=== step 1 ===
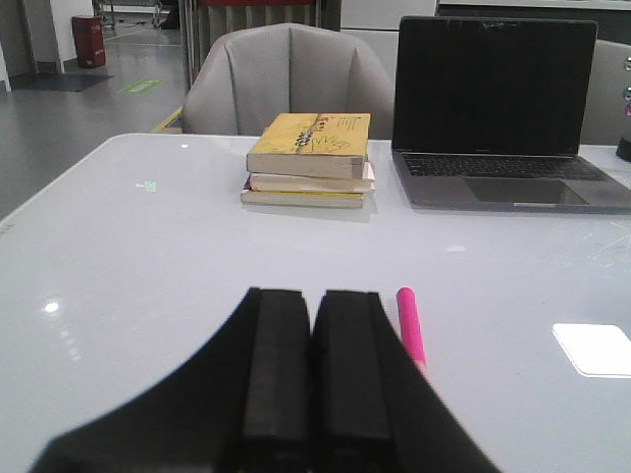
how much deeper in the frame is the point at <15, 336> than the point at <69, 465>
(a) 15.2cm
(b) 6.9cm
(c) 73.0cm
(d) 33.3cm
(d)
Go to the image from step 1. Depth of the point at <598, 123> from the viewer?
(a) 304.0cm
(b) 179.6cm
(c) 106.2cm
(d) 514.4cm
(c)
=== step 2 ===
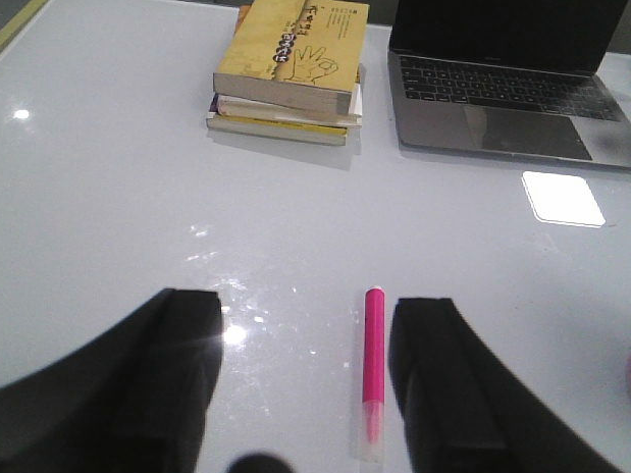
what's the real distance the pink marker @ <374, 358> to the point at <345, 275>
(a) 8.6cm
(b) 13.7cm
(a)
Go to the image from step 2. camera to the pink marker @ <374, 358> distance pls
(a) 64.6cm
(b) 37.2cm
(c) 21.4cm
(b)
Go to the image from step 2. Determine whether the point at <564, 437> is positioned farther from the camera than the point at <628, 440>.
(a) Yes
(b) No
(b)
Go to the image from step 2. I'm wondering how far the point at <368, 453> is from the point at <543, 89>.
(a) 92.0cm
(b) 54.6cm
(b)
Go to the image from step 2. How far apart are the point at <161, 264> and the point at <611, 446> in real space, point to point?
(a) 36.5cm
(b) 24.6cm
(a)
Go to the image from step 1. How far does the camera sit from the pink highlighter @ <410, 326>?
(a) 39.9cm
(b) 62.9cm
(a)
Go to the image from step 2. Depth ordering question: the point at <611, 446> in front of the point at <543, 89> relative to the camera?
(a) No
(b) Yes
(b)
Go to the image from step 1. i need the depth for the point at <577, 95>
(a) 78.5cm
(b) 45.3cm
(a)
